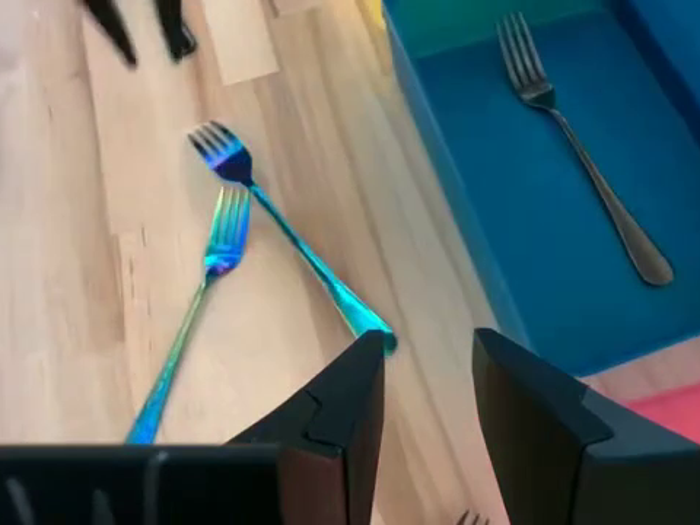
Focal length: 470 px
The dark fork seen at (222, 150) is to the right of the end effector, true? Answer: No.
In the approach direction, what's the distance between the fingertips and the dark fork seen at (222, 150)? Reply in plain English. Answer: Along the tool axis, the dark fork seen at (222, 150) sits beyond the tool tip by 21.1 centimetres.
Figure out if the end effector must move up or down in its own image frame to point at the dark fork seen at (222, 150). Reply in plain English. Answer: To point right at the dark fork seen at (222, 150), the image-frame shift for the gripper is up.
